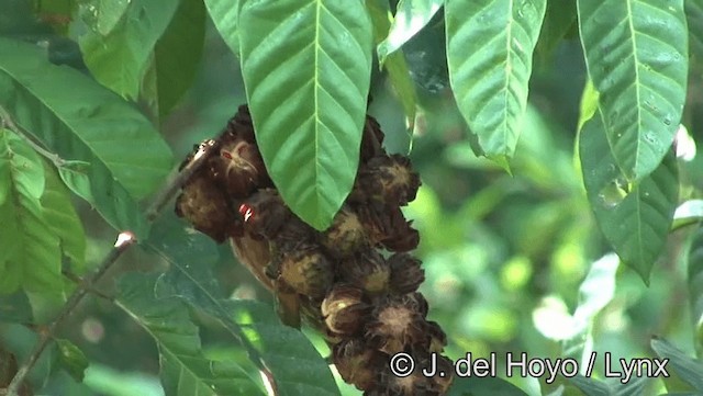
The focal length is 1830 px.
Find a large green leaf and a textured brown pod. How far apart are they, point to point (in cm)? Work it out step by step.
Large green leaf: pixel (627, 201), depth: about 99.8 cm
Textured brown pod: pixel (205, 207), depth: about 102.7 cm
Gap across the image: about 23.2 cm
Depth gap = 102.7 - 99.8 = 2.9 cm
Straight-line distance = sqrt(gap across the image^2 + depth gap^2) = sqrt(23.2^2 + 2.9^2) = 23.4 cm
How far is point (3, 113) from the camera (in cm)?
95.1
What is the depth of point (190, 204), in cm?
103.1
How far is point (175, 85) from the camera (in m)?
1.131
